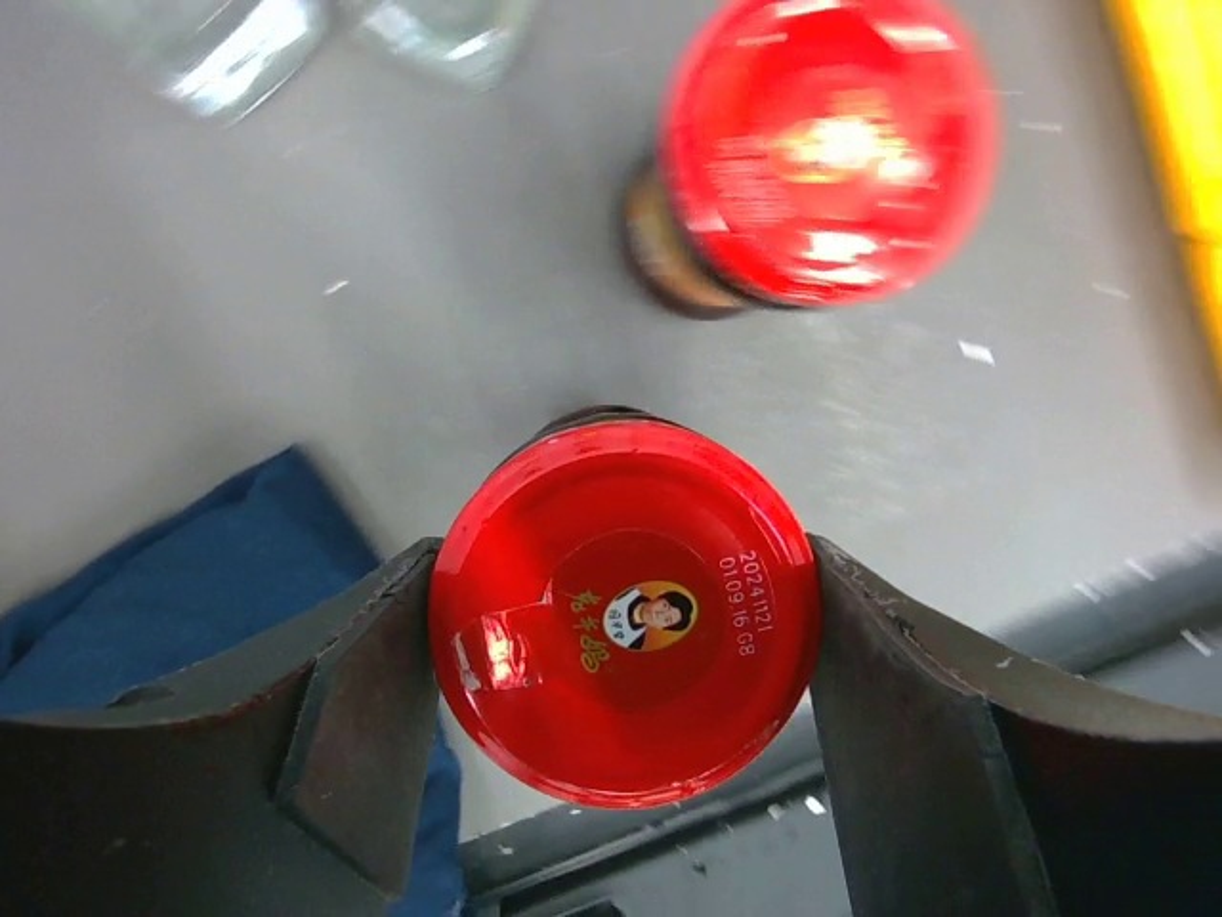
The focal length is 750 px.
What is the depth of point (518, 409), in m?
0.286
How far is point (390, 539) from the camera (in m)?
0.288
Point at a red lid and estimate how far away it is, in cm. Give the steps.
Position in the image: (625, 597)
Opposite edges: (487, 751), (760, 478)
Size in the image = sqrt((760 - 487)**2 + (751 - 478)**2) = 386 px
True size ~ 6.2 cm
Depth = focal length * true size / size in the image = 750 * 6.2 / 386 = 12.0 cm
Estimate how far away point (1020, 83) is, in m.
0.288
